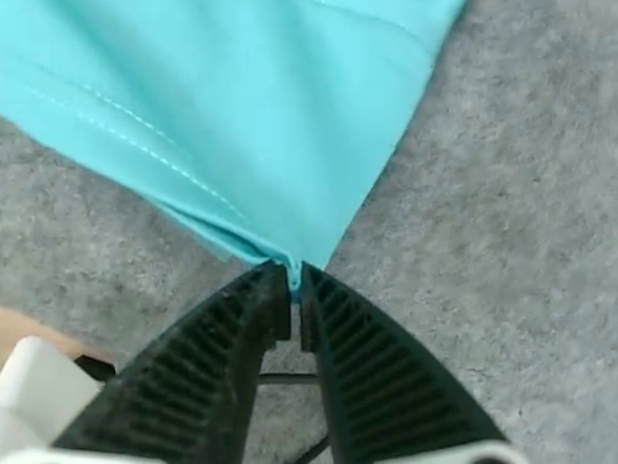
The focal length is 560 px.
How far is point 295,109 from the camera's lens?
0.622ft

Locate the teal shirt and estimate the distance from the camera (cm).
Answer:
[228, 67], 18.3 cm

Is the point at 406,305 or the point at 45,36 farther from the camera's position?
the point at 406,305

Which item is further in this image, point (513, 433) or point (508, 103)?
point (513, 433)

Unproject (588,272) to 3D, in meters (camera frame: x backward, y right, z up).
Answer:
(-0.259, 0.128, -0.018)

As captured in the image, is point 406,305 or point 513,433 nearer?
point 406,305

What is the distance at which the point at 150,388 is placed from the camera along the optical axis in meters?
0.094

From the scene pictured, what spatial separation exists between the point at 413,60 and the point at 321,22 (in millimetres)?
36

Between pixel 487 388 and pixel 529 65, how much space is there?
5.64 inches

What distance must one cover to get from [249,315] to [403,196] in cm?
12.3

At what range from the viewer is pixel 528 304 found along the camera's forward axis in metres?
0.255

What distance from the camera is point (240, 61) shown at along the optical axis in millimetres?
183

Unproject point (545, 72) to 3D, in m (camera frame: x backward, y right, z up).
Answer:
(-0.224, 0.094, 0.063)

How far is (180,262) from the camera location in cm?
20.5

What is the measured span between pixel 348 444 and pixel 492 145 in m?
0.172

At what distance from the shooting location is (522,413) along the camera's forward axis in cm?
27.1

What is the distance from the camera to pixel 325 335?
0.110m

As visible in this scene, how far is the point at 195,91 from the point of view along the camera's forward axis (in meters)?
0.180
